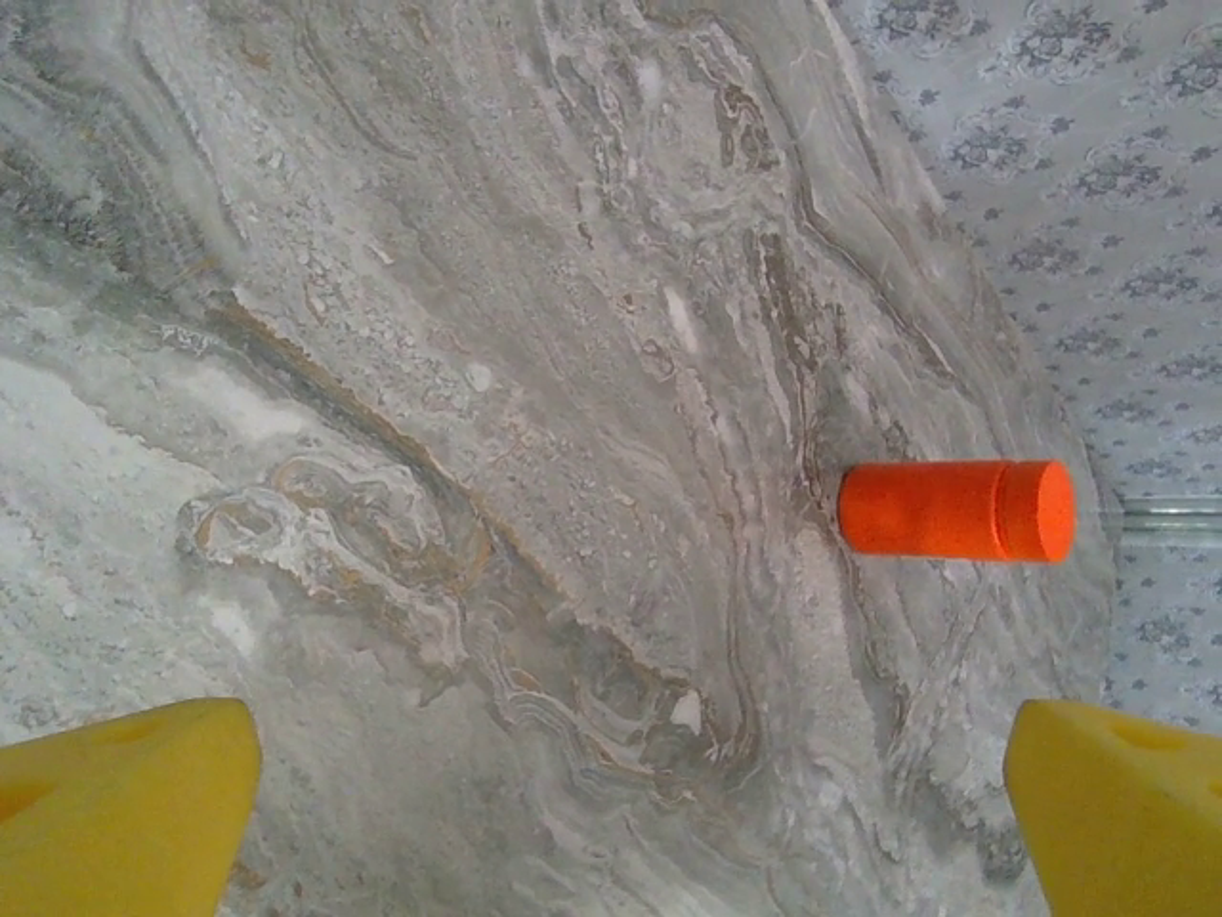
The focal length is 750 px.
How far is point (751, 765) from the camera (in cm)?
36.9
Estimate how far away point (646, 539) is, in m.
0.328
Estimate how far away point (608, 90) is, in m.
0.325
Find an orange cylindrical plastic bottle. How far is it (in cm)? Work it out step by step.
Location: (969, 511)
Edges: (956, 463), (956, 556)
Span in the image = 556 - 463 = 93 px
Real span ≈ 4.9 cm
Depth = focal length × real span / span in the image = 750 × 4.9 / 93 = 39.5 cm
